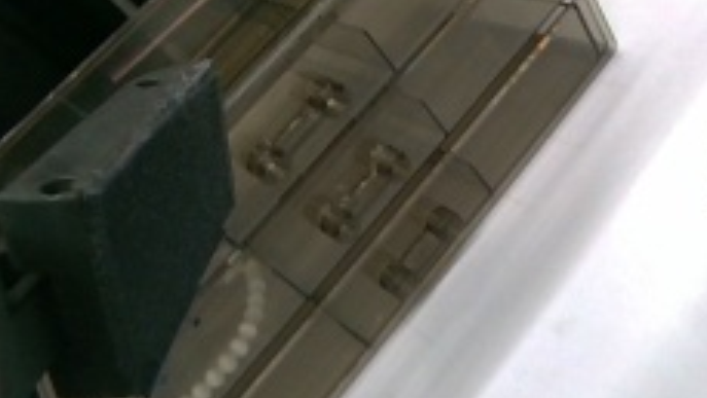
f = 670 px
camera-to-spot at (x=140, y=103) distance	9.3 centimeters
distance from camera to the spot at (x=631, y=100)	24.0 centimeters
the spot at (x=362, y=347) distance to camera	24.0 centimeters
the spot at (x=387, y=282) distance from lens	23.5 centimeters
estimated 3D distance, the spot at (x=631, y=100) to the spot at (x=384, y=199)	10.2 centimeters
measured depth of the spot at (x=384, y=199)	22.2 centimeters
camera-to-spot at (x=603, y=134) distance	23.8 centimeters
